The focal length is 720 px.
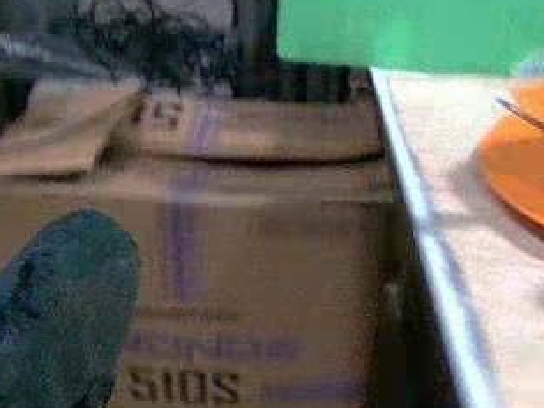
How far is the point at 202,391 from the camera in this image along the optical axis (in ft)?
2.940

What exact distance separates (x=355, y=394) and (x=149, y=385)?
10.14 inches

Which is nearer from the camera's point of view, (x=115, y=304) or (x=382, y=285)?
(x=115, y=304)

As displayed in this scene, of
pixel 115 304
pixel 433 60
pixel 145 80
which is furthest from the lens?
pixel 145 80

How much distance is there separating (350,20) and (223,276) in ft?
1.077

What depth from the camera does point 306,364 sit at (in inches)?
34.54

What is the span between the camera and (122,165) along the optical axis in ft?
2.856

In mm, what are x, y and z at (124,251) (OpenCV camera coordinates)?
(-21, 7, 103)

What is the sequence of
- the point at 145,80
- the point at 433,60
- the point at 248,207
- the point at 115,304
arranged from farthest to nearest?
the point at 145,80
the point at 248,207
the point at 433,60
the point at 115,304

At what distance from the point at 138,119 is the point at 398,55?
0.404 m

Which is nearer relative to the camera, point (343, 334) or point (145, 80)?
point (343, 334)

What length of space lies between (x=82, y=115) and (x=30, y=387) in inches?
33.88

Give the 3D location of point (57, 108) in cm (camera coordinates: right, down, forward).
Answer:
(-27.4, -12.2, 93.1)

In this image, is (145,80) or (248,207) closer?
(248,207)

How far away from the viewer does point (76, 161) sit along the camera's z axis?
2.667ft

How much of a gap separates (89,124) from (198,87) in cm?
40.4

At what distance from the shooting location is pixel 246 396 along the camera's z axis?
0.898 m

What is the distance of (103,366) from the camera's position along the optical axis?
3.55 inches

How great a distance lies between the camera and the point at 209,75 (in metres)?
1.270

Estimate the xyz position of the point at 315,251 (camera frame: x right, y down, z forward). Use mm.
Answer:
(49, 54, 819)

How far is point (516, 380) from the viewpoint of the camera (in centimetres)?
30.6

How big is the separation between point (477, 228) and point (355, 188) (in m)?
0.413

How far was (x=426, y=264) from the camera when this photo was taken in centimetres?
39.0
